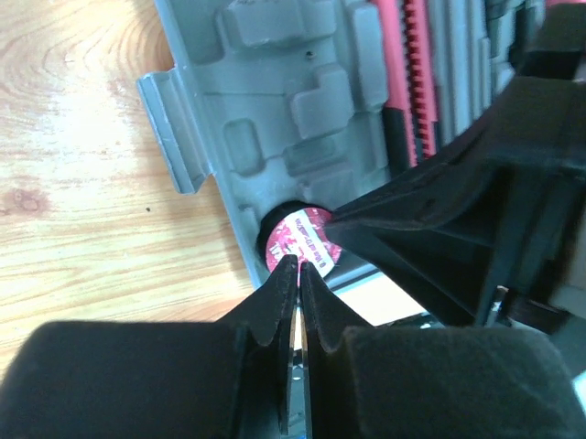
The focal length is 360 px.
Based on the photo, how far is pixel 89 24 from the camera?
13.4 centimetres

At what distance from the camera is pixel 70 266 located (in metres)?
0.160

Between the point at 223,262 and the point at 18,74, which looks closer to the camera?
the point at 18,74

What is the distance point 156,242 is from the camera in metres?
0.170

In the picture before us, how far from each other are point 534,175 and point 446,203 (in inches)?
1.19

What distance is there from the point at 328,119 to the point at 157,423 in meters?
0.148

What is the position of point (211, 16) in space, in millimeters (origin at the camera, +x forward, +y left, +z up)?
(141, 35, 82)

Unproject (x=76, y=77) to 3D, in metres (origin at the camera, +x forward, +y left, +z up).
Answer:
(0.138, 0.087, 0.057)

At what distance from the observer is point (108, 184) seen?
15.4 centimetres

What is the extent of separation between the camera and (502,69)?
0.598 ft

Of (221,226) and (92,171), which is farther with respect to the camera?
(221,226)

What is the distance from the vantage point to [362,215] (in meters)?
0.145

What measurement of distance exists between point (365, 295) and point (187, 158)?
0.484 feet

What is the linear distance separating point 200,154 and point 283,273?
0.176 ft

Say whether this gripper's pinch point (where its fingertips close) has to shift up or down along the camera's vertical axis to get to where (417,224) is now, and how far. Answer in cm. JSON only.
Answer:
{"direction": "up", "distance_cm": 1.8}

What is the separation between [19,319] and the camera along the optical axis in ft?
0.524

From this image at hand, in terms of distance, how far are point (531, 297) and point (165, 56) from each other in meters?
0.155

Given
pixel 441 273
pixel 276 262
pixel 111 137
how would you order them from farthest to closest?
1. pixel 276 262
2. pixel 111 137
3. pixel 441 273

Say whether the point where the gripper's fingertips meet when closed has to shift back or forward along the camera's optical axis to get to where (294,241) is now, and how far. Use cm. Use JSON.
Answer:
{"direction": "forward", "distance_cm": 2.0}

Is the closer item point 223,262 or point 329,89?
point 329,89

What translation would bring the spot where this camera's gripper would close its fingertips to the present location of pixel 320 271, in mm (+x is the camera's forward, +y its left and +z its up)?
(33, -12, -6)

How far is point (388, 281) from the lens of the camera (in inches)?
9.03

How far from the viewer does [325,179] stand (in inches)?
6.81

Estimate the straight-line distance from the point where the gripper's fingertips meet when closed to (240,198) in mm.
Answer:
41

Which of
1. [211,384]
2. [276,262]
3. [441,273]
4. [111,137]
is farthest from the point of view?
[276,262]

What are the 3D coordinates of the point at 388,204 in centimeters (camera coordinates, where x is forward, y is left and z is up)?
(13.3, -3.3, 0.7)

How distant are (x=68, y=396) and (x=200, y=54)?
0.459 ft
